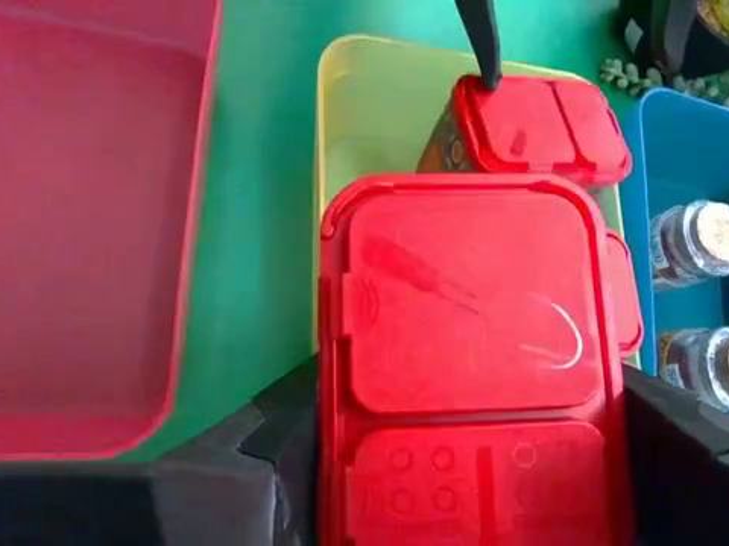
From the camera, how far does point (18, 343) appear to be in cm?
19.6

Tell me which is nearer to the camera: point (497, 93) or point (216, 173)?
point (497, 93)

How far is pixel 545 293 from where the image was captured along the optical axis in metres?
0.075

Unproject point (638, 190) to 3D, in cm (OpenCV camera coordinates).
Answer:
(11.5, -3.5, 19.7)

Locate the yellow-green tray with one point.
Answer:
(374, 105)

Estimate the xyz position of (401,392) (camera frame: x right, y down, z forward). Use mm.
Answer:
(6, 17, 72)

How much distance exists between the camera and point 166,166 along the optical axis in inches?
8.72

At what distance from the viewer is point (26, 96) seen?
215 millimetres

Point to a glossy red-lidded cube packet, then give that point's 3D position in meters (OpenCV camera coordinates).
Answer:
(470, 349), at (0.016, 0.011, 0.073)

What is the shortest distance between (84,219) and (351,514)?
188mm

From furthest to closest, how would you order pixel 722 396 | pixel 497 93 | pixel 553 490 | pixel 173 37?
pixel 173 37, pixel 722 396, pixel 497 93, pixel 553 490

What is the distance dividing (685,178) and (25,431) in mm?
340

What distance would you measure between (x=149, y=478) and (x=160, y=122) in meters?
0.214

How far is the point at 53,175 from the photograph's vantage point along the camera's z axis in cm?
21.1

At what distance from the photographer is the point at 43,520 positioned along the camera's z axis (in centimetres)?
3.9

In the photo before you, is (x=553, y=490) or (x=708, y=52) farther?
(x=708, y=52)

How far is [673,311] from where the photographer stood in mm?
265

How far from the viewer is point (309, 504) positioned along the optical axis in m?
0.077
